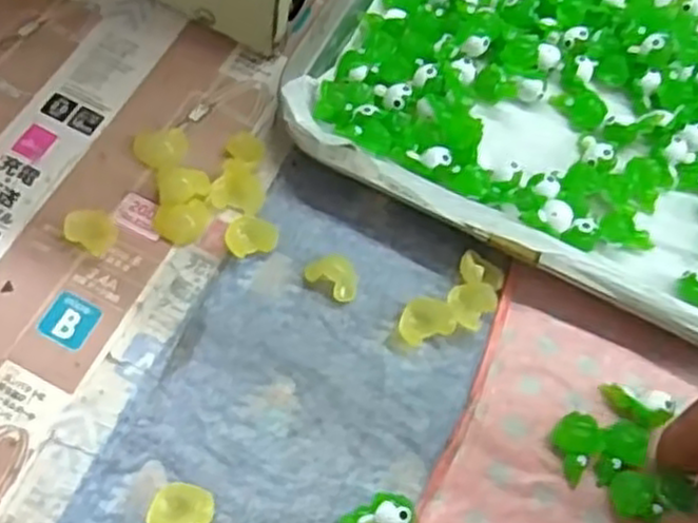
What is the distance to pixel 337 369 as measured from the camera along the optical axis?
1.062 ft

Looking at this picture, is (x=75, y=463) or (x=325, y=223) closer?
(x=75, y=463)

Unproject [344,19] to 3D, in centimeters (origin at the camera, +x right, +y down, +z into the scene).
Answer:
(-0.2, -11.8, 38.3)

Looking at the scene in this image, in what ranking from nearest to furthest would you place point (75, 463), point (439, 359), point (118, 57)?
point (75, 463)
point (439, 359)
point (118, 57)

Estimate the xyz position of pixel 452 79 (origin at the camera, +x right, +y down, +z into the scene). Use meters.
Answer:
(0.049, -0.086, 0.376)

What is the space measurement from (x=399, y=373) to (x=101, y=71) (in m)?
0.200

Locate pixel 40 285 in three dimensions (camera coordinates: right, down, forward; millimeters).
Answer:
(-128, 10, 321)

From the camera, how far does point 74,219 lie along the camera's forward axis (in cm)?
32.5

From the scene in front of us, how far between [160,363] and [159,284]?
0.035 m

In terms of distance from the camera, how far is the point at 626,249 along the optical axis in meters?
0.367

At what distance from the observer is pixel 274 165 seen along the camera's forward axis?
1.185 feet

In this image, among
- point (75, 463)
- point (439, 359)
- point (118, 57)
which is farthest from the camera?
point (118, 57)

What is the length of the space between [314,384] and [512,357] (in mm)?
84

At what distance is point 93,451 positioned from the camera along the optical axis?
0.973ft

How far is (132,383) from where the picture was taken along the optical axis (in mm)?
309

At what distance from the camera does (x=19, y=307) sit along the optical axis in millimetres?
315

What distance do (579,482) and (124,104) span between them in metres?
0.258

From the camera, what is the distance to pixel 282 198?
35.5 cm

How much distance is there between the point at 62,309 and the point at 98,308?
0.047ft

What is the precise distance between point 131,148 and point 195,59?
0.061 metres

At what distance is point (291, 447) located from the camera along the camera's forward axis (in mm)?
309

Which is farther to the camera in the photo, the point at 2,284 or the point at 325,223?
the point at 325,223
